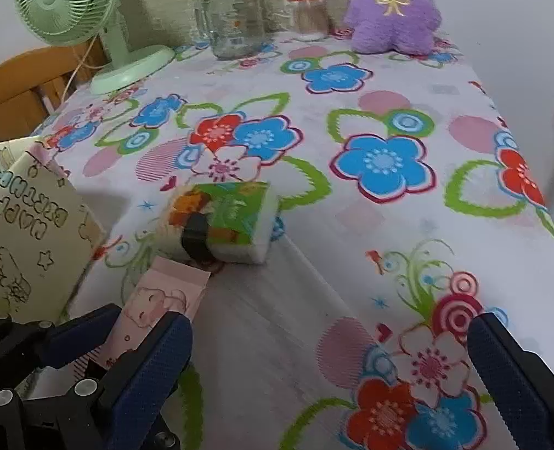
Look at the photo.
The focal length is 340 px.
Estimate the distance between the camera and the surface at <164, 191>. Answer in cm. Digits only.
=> 27.2
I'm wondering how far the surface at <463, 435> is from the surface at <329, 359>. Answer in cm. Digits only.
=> 7.6
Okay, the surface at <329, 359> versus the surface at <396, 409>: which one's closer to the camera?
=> surface at <396, 409>
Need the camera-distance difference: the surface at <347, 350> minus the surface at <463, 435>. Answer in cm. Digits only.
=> 4.3
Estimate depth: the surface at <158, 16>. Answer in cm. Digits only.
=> 56.7
